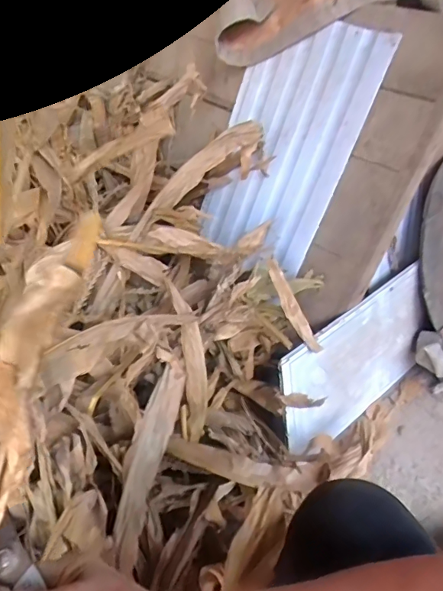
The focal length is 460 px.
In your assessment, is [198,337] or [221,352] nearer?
[198,337]

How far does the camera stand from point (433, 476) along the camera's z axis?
100.0 centimetres

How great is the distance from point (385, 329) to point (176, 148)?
67.4 cm

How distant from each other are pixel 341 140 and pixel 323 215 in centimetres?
14.2

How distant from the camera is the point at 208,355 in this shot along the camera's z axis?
0.93 meters

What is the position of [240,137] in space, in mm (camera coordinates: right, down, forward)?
(33, -266, 771)

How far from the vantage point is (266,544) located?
0.72 metres

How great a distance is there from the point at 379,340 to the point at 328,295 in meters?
0.17

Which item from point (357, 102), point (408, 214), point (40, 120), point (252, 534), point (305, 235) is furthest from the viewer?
point (408, 214)

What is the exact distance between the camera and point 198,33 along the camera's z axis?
1.02 meters

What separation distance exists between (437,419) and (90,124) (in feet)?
3.62

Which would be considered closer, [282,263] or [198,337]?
[198,337]

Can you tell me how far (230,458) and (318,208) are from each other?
49.7 centimetres

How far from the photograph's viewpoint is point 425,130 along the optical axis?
778 millimetres

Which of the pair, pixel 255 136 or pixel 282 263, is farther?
pixel 282 263

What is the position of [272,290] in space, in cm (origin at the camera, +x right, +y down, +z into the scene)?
(9.5, -0.9, 85.4)

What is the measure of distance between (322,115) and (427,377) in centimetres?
67.3

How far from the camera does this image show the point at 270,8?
2.904 feet

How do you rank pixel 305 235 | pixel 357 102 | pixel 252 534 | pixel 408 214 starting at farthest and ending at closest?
pixel 408 214 > pixel 305 235 > pixel 357 102 > pixel 252 534

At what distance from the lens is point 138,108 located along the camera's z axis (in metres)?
1.14

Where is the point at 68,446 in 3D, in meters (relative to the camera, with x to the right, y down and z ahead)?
(-0.222, 0.218, 0.664)

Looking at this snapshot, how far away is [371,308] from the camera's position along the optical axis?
953 mm

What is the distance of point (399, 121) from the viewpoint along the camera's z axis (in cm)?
80.2
